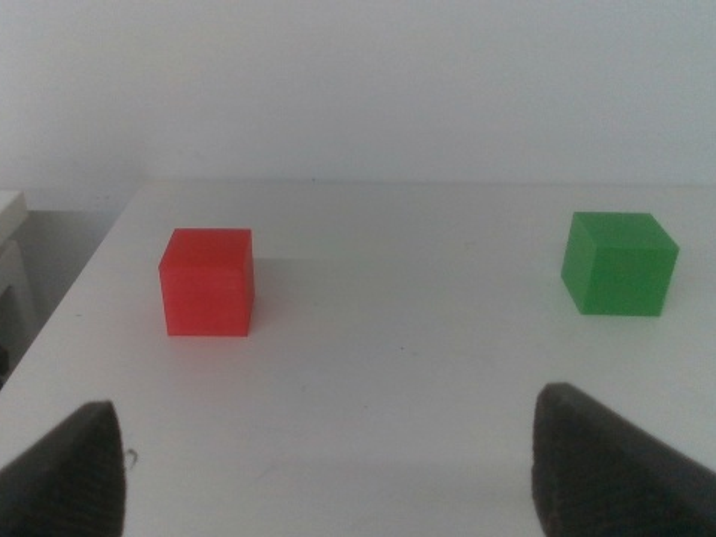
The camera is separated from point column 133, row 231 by 54.9 cm.
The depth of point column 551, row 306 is 46.1 cm.
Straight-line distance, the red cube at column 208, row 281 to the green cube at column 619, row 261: 25.3 cm.
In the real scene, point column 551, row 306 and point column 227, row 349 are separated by 21.7 cm, point to point.
